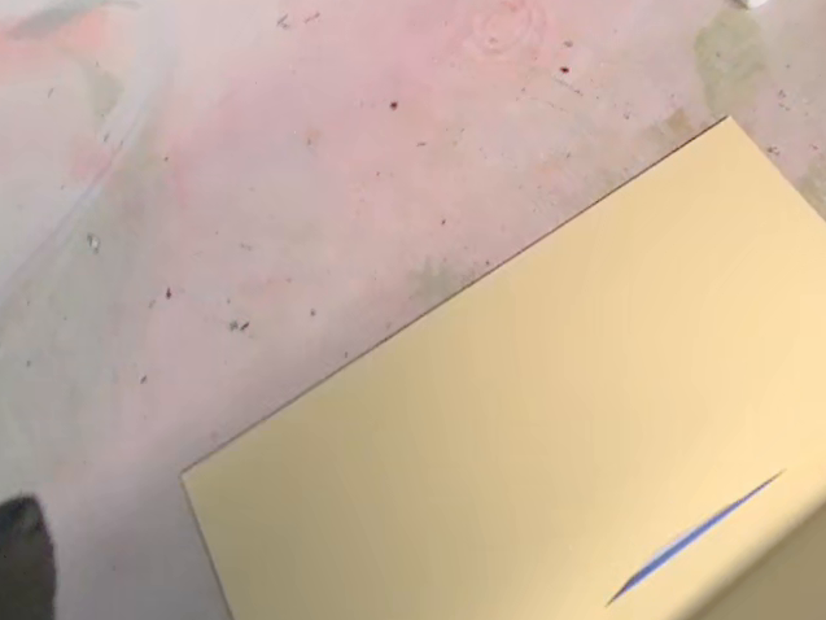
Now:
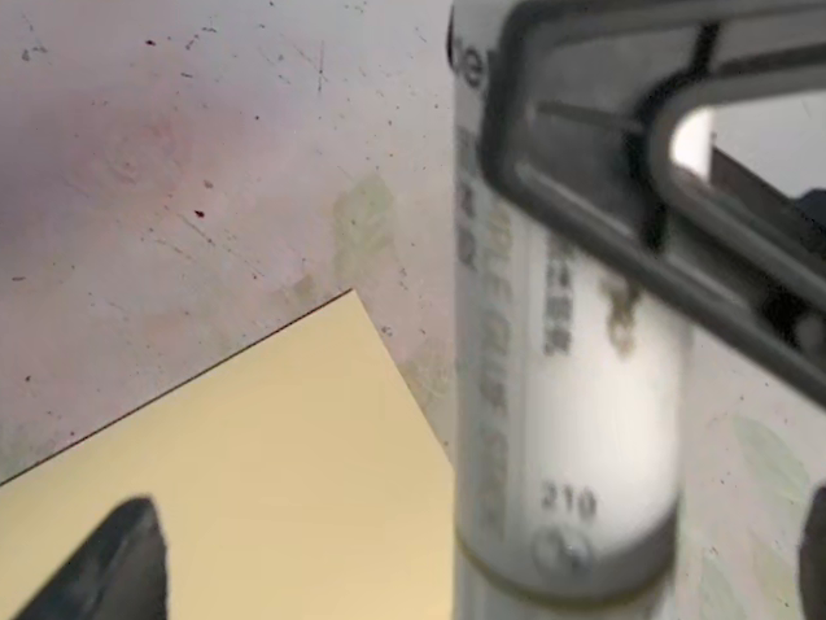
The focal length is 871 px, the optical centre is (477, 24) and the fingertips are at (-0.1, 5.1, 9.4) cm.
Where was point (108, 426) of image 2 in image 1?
[518, 254]
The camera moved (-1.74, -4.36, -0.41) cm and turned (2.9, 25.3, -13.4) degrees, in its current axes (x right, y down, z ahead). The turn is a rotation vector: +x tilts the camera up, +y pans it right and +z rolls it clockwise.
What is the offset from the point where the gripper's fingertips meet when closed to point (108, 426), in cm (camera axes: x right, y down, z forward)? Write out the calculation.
In image 1: (518, 254)
Lens distortion: small, but non-square pixels can throw off triangulation
Depth ≈ 28.1 cm
Right of the camera ≈ -11.8 cm
Down from the camera ≈ 12.0 cm
Offset = (right, down, depth) - fingertips = (-11.8, 12.0, 28.1) - (-0.1, 5.1, 9.4) = (-11.7, 6.9, 18.7) cm
Between the fingers? no
